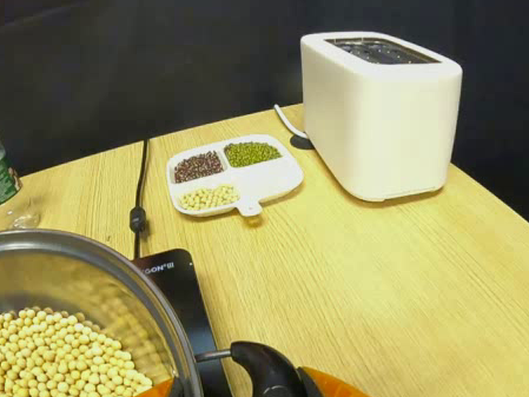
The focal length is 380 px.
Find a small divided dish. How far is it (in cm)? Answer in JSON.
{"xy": [264, 179], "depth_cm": 41.6}
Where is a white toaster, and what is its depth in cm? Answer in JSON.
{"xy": [379, 83], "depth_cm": 26.5}
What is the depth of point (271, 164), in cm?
43.7
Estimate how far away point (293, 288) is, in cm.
29.9
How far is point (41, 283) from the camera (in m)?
0.22
